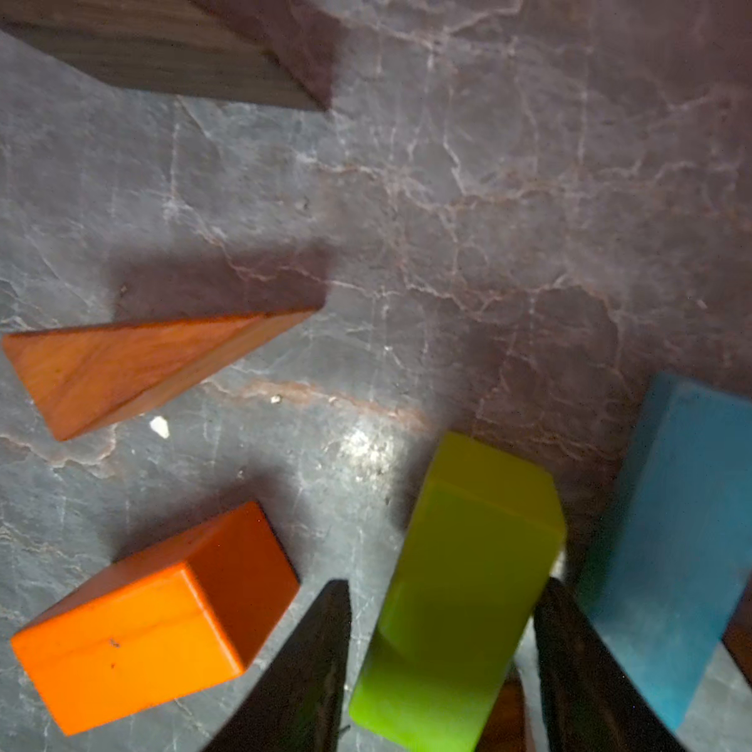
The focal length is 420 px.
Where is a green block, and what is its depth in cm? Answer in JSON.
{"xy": [484, 544], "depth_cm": 8.5}
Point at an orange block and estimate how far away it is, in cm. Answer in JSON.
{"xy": [170, 620], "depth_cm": 10.2}
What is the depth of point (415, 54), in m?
0.099
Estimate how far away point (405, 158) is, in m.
0.103
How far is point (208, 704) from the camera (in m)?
0.142
